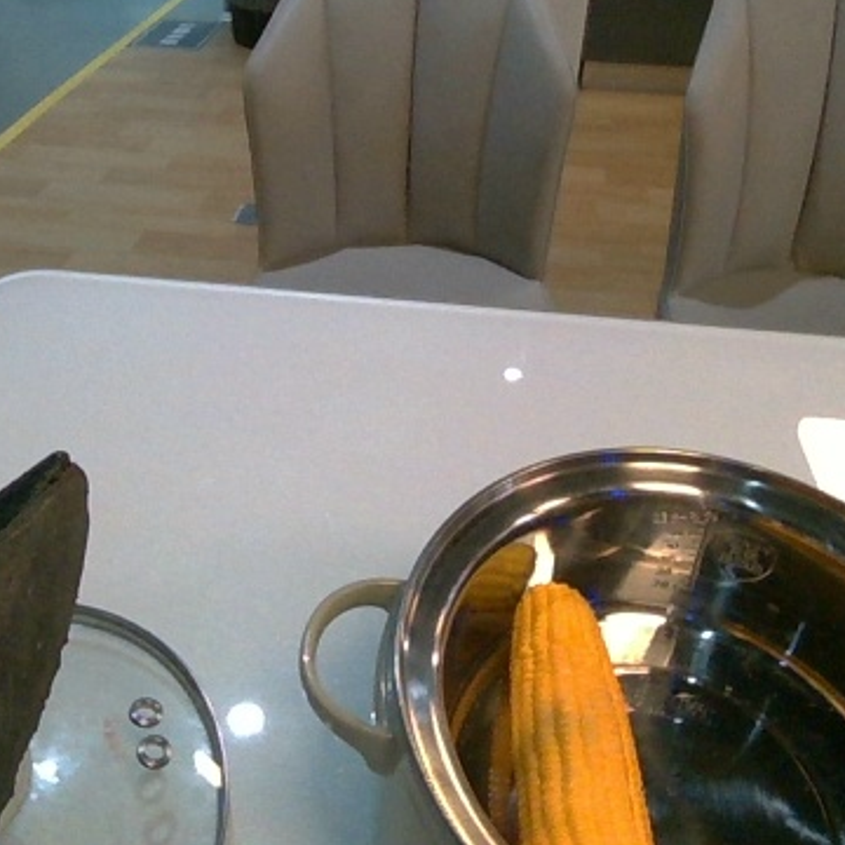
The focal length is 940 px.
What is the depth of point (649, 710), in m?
0.423
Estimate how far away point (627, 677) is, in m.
0.427
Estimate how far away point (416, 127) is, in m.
1.401
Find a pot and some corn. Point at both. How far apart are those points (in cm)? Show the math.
Pot: pixel (710, 564), depth: about 41.1 cm
Corn: pixel (580, 787), depth: about 30.6 cm
Gap across the image: about 9.0 cm
Depth gap = 41.1 - 30.6 = 10.5 cm
Straight-line distance = sqrt(gap across the image^2 + depth gap^2) = sqrt(9.0^2 + 10.5^2) = 13.8 cm
